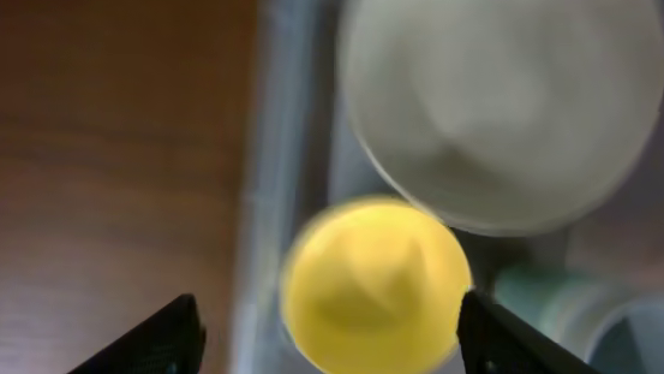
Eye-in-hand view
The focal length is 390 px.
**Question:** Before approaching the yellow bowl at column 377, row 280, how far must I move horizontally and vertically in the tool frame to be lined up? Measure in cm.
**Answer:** 3.2 cm right, 12.4 cm down

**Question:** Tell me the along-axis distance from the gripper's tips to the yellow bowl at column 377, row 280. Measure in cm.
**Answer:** 15.4 cm

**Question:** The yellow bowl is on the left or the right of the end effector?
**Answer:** right

